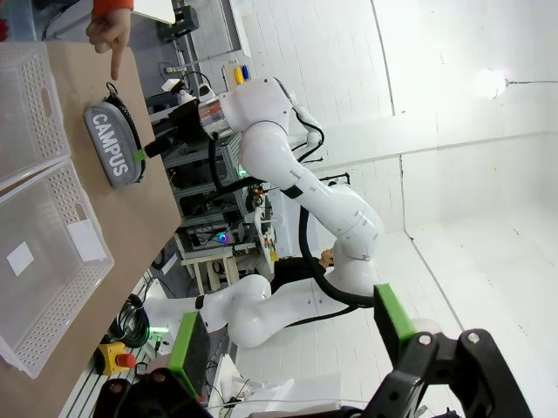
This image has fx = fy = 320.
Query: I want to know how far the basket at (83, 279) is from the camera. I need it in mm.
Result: approximately 487 millimeters
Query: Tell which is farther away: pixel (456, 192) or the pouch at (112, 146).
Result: pixel (456, 192)
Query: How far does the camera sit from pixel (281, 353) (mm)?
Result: approximately 2413 millimeters
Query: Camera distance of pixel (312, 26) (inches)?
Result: approximately 111.6 inches
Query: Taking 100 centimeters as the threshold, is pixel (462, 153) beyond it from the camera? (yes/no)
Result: yes
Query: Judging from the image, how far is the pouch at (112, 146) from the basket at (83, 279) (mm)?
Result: approximately 303 millimeters
